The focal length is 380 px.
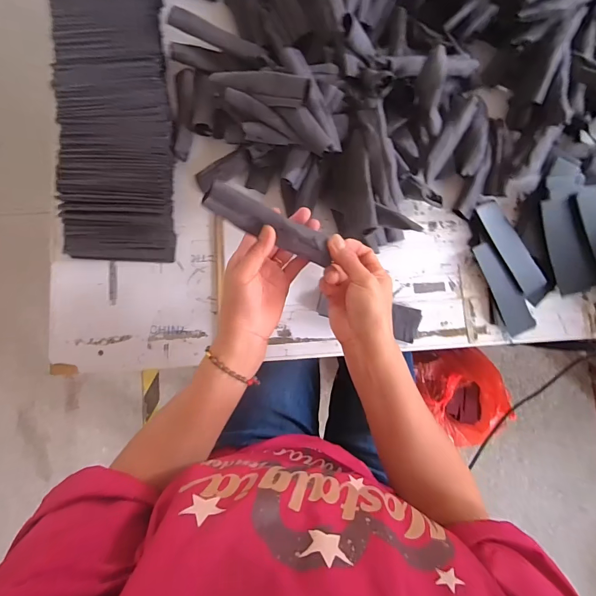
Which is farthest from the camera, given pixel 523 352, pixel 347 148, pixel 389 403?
pixel 523 352

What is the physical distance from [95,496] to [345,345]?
27.5 cm

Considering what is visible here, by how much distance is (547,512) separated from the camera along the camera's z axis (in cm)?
129.8

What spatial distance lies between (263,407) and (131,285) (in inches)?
10.91

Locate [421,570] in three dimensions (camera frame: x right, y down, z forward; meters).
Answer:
(0.091, 0.200, 0.276)

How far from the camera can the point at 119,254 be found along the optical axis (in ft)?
1.847

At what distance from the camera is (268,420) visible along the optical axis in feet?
1.963

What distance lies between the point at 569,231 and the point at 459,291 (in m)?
0.186

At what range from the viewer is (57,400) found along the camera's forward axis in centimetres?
127.4

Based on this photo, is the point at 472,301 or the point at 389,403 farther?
the point at 472,301

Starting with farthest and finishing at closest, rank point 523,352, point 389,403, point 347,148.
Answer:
point 523,352, point 347,148, point 389,403

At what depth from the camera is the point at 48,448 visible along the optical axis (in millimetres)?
1244

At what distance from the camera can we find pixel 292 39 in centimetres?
58.2

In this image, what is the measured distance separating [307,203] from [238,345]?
0.867 feet

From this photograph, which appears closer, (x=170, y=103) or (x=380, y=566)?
(x=380, y=566)

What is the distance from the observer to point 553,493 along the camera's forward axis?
1.316m

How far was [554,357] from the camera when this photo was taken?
1.315 m

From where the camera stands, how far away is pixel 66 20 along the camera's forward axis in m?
0.566

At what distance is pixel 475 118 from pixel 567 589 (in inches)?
23.63

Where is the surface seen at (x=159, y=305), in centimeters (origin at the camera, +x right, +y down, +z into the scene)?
(-20.8, 1.1, 56.2)

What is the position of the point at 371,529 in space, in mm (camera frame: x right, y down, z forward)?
(59, 184, 299)

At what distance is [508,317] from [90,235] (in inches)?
25.28

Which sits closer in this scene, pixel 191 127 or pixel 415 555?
pixel 415 555
